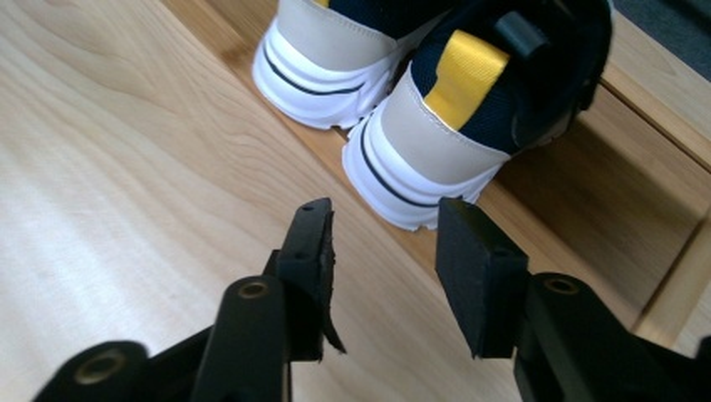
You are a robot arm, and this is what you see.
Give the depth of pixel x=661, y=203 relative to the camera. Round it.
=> Its depth is about 25 cm.
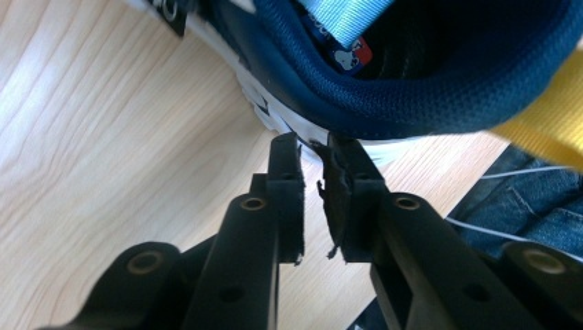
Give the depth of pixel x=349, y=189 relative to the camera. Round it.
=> Its depth is about 8 cm.
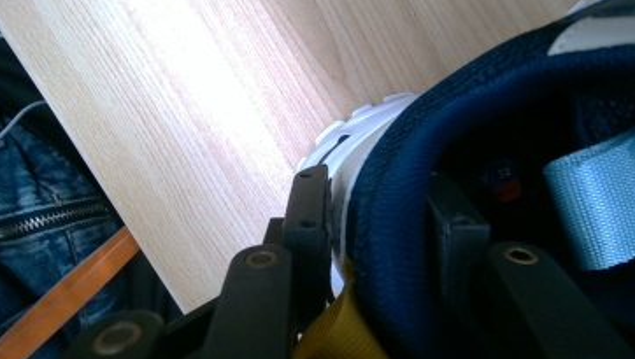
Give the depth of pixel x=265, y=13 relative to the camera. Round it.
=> Its depth is about 16 cm.
